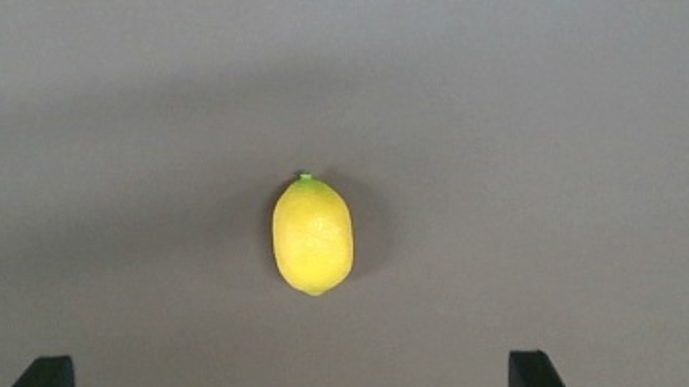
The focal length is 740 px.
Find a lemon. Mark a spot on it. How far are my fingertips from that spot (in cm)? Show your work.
Where the fingertips would meet: at (294, 363), depth ≈ 16.4 cm
Lemon: at (316, 234), depth ≈ 53.2 cm
Ahead = object depth − fingertip depth = 53.2 − 16.4 = 36.8 cm
Right of the fingertips ≈ -0.8 cm
Down from the fingertips ≈ 4.0 cm
Straight-line distance = √(ahead² + right² + down²) = √(36.8² + (-0.8)² + 4.0²) = 37.0 cm
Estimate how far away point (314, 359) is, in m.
0.610
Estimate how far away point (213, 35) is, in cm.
57.0
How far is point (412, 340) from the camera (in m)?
0.606
